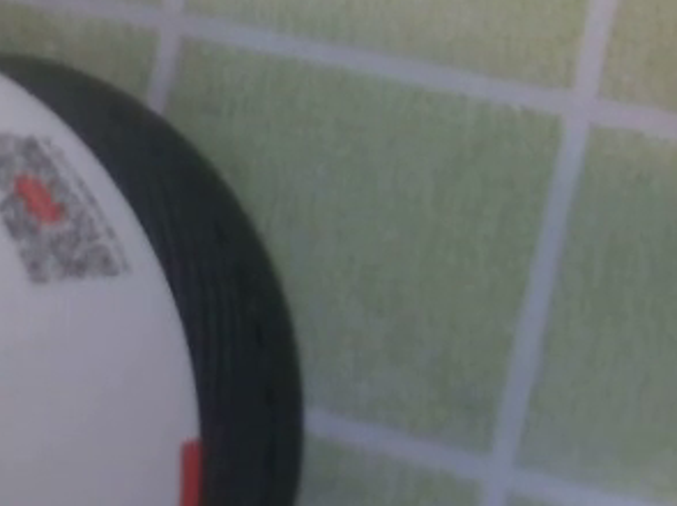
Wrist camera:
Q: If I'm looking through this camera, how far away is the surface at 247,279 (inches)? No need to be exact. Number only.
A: 6
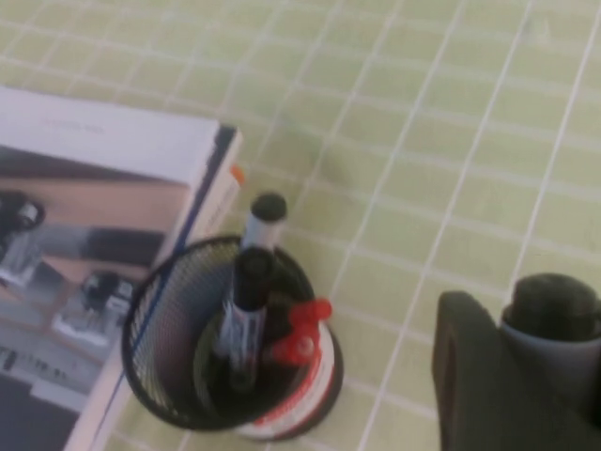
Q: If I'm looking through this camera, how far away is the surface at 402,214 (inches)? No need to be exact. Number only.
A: 14
